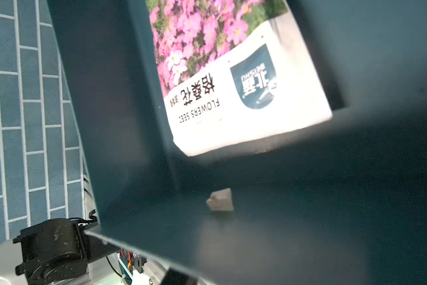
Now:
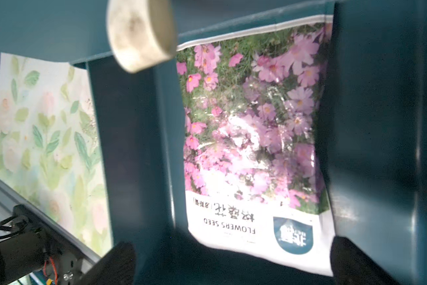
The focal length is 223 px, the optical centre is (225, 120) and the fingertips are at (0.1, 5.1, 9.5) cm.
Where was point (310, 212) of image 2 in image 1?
[257, 24]
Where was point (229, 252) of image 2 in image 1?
[212, 152]
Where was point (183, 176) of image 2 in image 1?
[160, 83]
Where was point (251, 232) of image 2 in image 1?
[216, 105]
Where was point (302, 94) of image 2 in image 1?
out of view
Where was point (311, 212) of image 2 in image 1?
[259, 22]
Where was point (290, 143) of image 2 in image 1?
out of view
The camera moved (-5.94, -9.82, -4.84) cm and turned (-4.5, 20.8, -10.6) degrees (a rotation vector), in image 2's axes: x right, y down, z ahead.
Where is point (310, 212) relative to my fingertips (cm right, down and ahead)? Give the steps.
Match in image 1: (257, 24)
Lens distortion: small
Corrected for the turn = (257, 24) rotated by (4.5, -20.8, 10.6) degrees = (195, 3)
Shift in y = 3 - 212 = -209 px
Pixels from centre = 3 - 120 = -117 px
Depth = (focal length × move down - pixels from centre × move ahead) / shift = (223 × (-9.82) - (-117) × (-4.84)) / (-209) = (-2189.86 - 566.28) / (-209) = -2756.14 / (-209) = 13.2 cm
Right of the camera ≈ 5.0 cm
Down from the camera ≈ 5.1 cm
From the fingertips = (right, down, depth) - fingertips = (5.0, 5.1, 13.2) - (0.1, 5.1, 9.5) = (4.9, 0.0, 3.7) cm
Between the fingers? no
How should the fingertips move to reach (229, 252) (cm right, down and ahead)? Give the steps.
Match in image 1: (212, 152)
Lens distortion: small
Corrected for the turn = (212, 152) rotated by (4.5, -20.8, 10.6) degrees = (121, 125)
Shift in y = 125 - 252 = -127 px
Pixels from centre = 125 - 120 = 5 px
Depth = (focal length × move down - pixels from centre × move ahead) / shift = (223 × (-9.82) - 5 × (-4.84)) / (-127) = (-2189.86 - (-24.2)) / (-127) = -2165.66 / (-127) = 17.1 cm
Right of the camera ≈ 0.3 cm
Down from the camera ≈ 9.4 cm
From the fingertips = (right, down, depth) - fingertips = (0.3, 9.4, 17.1) - (0.1, 5.1, 9.5) = (0.2, 4.3, 7.6) cm
Between the fingers? no
